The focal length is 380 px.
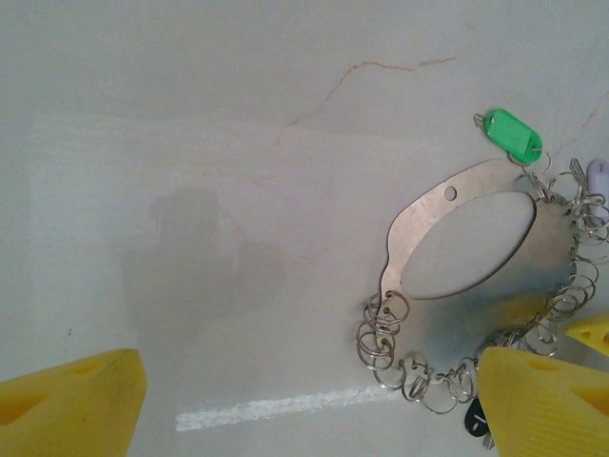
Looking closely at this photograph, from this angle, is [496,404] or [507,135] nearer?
[496,404]

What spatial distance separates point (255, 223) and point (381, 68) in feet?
0.380

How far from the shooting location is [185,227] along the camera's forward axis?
187mm

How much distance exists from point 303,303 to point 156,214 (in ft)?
0.295

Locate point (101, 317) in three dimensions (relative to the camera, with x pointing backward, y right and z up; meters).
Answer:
(-0.178, -0.097, -0.043)

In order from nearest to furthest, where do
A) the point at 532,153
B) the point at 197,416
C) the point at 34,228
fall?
the point at 34,228, the point at 197,416, the point at 532,153

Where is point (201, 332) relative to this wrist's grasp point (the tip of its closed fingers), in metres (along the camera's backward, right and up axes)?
(-0.098, -0.055, -0.019)

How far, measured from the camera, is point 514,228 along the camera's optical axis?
0.249m

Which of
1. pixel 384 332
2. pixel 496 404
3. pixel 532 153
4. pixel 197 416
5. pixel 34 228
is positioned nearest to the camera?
pixel 496 404

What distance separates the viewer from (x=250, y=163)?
0.196 meters

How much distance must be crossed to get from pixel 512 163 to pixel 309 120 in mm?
143

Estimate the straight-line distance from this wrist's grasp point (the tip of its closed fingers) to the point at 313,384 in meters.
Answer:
0.129

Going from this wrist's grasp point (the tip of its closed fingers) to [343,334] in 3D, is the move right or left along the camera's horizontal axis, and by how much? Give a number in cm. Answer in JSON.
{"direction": "right", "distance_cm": 2.1}

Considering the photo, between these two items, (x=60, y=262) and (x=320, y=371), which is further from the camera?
(x=320, y=371)

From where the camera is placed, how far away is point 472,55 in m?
0.234

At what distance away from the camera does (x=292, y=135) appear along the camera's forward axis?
0.663ft

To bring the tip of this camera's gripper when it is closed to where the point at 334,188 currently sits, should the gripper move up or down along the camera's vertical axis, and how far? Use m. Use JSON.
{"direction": "up", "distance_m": 0.057}

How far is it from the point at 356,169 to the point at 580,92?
184mm

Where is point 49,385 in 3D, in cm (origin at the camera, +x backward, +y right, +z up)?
(-7.2, -5.0, -3.1)

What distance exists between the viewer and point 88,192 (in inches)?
6.86

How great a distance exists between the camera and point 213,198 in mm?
191

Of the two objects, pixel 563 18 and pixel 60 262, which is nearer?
pixel 60 262

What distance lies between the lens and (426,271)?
230mm

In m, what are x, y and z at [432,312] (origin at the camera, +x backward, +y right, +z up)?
(-0.232, 0.079, -0.053)

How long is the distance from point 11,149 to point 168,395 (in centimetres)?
13.7

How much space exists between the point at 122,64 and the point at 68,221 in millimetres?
78

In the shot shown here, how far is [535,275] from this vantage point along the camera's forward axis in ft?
0.840
